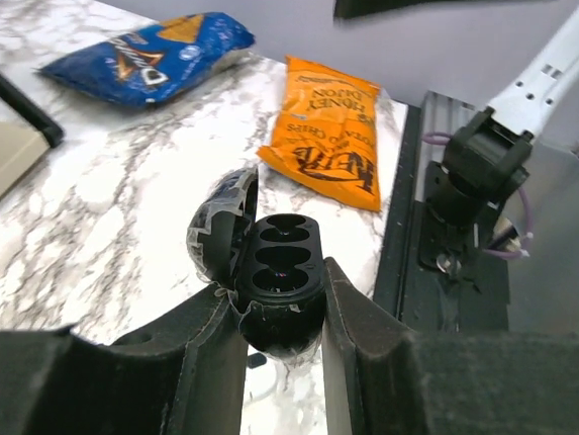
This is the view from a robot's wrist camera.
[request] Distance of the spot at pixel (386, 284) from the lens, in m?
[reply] 0.445 m.
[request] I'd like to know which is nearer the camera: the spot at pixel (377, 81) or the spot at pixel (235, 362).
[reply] The spot at pixel (235, 362).
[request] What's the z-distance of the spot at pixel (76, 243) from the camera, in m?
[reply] 0.404 m.
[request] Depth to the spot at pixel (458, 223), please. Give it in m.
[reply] 0.496 m.
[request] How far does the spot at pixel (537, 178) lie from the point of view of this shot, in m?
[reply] 0.619 m.
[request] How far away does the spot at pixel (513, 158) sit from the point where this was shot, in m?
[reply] 0.395 m.
